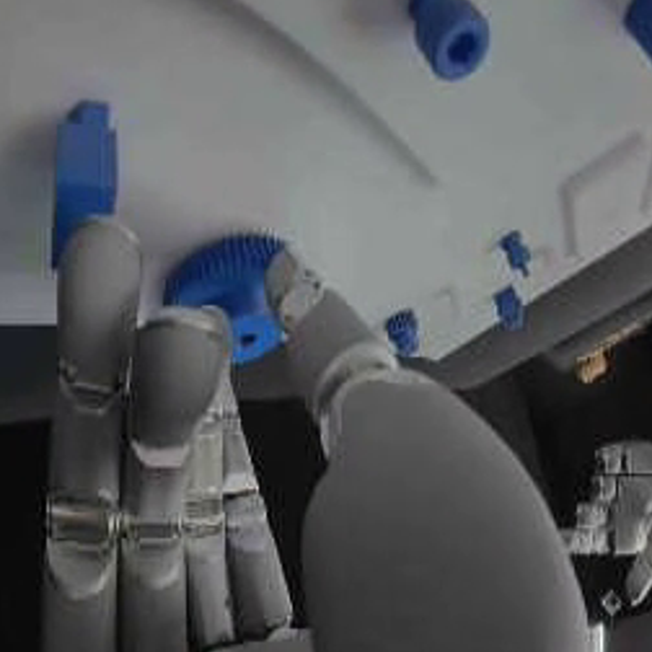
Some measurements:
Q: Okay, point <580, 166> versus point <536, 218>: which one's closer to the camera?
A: point <580, 166>
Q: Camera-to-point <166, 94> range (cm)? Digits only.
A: 7.4
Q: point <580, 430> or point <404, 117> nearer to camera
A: point <404, 117>
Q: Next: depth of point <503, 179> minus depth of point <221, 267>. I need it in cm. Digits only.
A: 2.8
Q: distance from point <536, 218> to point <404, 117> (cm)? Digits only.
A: 13.0
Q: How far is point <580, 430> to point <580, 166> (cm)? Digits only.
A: 299.9
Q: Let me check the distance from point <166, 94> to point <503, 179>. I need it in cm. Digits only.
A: 13.5
